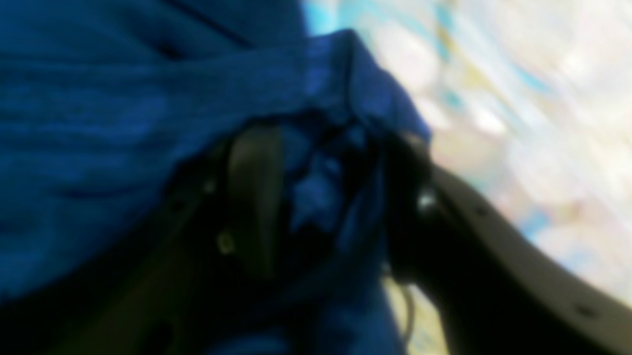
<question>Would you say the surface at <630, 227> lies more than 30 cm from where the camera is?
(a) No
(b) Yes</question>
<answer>(a) No</answer>
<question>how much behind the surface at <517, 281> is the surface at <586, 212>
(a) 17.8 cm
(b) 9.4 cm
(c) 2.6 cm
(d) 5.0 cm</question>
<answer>(b) 9.4 cm</answer>
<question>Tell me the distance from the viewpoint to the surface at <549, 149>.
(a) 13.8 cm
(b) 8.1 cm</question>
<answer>(a) 13.8 cm</answer>
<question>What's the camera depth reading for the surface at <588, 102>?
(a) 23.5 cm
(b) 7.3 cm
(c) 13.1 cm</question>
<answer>(c) 13.1 cm</answer>
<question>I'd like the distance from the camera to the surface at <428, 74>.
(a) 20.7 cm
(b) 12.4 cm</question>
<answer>(b) 12.4 cm</answer>
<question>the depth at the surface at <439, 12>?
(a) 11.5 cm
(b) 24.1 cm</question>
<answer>(a) 11.5 cm</answer>
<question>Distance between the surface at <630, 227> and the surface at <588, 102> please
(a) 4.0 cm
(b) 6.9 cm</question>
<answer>(b) 6.9 cm</answer>
